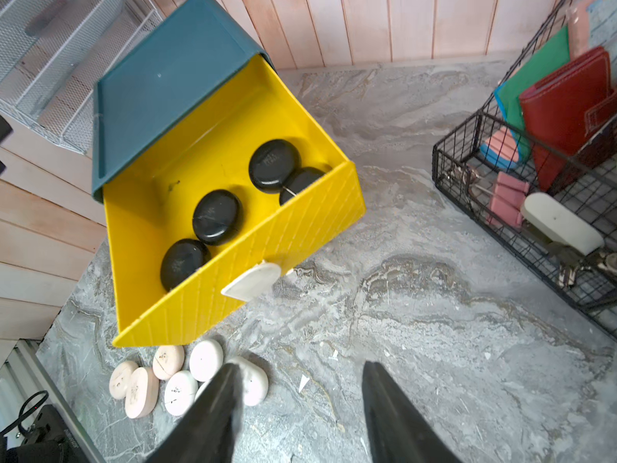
[request] Is point column 152, row 54 located more distant from the camera compared to point column 114, row 396?
(A) Yes (B) No
[reply] (B)
[request] Is point column 319, row 190 located more distant from the camera compared to point column 588, row 27?
(A) Yes (B) No
[reply] (B)
[request] Is point column 18, row 318 located more distant from the camera compared to point column 587, row 350?
(A) No (B) Yes
[reply] (B)
[request] Does point column 305, row 68 lie beyond 30 cm of the camera?
(A) Yes (B) No
[reply] (A)
[request] what is distance between point column 319, row 190 and point column 305, row 68
(A) 52.1 cm (B) 106.0 cm
[reply] (A)
